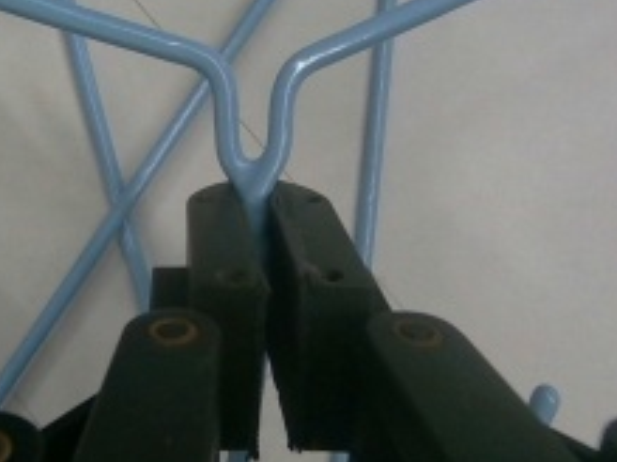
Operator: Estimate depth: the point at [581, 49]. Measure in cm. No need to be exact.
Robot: 19 cm
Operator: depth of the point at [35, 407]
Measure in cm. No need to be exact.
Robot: 15 cm
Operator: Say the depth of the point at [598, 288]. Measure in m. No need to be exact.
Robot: 0.19 m
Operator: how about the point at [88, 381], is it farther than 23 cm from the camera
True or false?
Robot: False
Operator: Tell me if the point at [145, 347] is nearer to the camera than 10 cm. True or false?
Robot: True
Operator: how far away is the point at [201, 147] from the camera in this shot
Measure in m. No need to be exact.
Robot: 0.16 m
